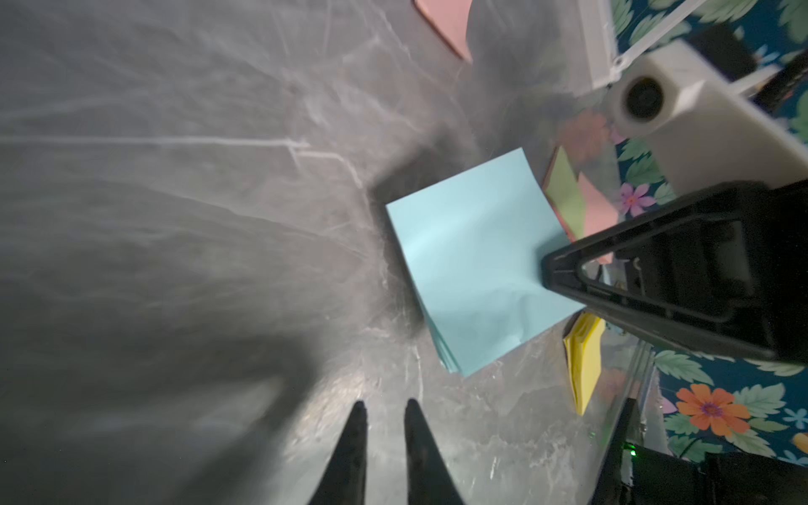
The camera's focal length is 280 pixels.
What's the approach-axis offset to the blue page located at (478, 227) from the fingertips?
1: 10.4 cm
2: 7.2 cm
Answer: 2
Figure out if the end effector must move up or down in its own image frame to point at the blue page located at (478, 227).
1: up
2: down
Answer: 1
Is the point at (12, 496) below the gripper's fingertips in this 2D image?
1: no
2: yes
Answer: 2
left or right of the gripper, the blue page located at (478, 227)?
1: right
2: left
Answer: 1
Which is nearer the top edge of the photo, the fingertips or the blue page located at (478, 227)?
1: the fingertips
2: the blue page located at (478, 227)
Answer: 2
